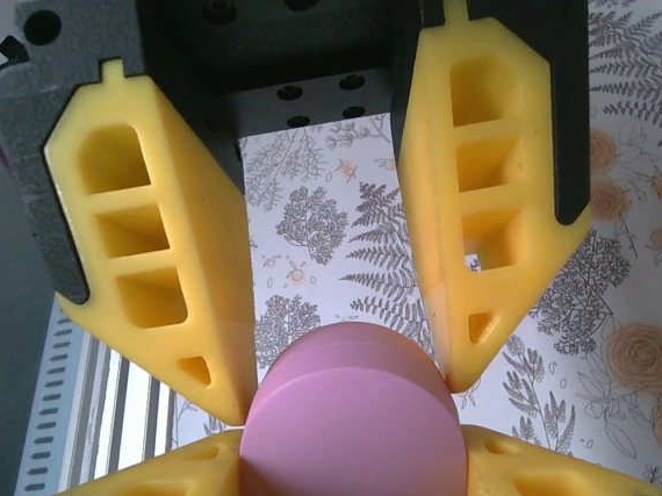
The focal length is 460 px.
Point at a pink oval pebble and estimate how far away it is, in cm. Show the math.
Pixel: (353, 446)
Edges: (243, 440), (462, 440)
Size in pixels = 462 - 243 = 219 px
Physical size ≈ 3.6 cm
Distance from the camera = focal length * physical size / size in pixels = 460 * 3.6 / 219 = 7.6 cm
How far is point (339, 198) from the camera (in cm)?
36.1
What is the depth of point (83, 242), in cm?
7.4
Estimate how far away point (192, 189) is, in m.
0.080
